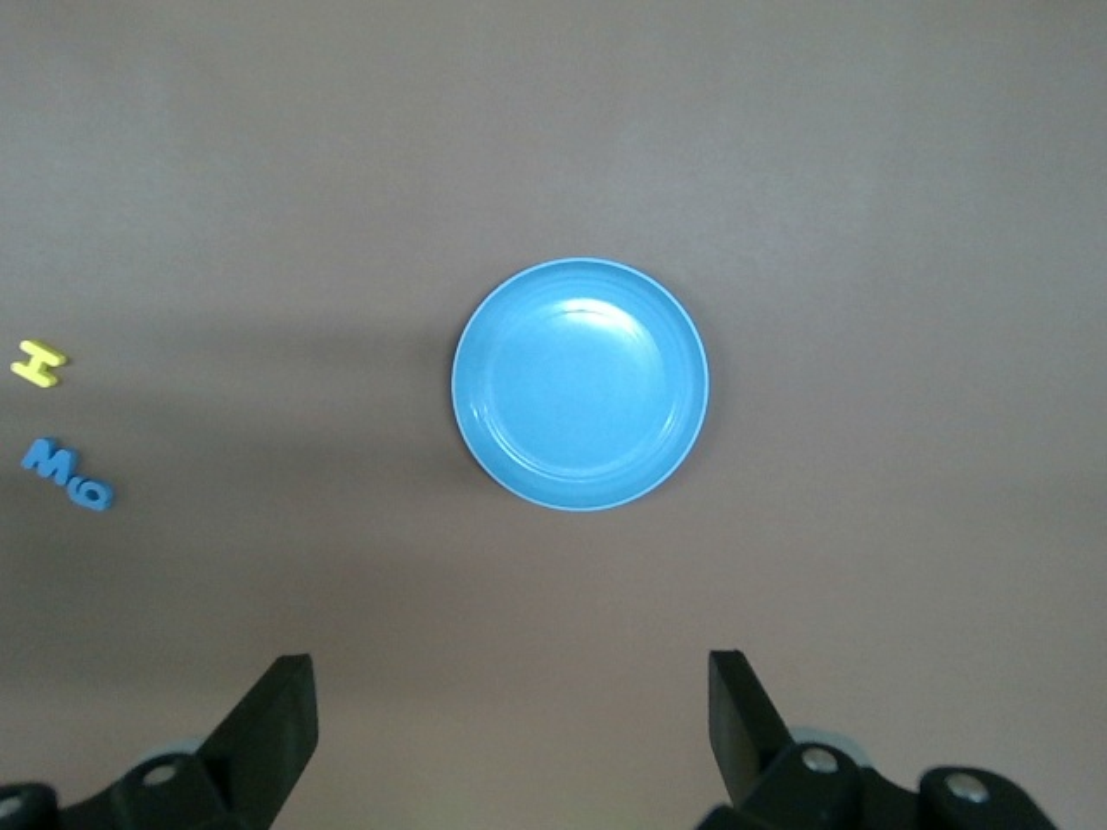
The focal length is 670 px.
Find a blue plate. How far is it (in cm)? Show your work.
Location: (582, 384)
Opposite edges: (450, 384), (708, 384)
Span in pixels = 708 - 450 = 258 px
Actual span ≈ 19.6 cm
Distance = focal length · actual span / span in pixels = 670 · 19.6 / 258 = 50.9 cm
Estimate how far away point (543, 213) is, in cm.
50.8
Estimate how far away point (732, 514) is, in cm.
55.4
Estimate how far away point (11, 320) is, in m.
0.53
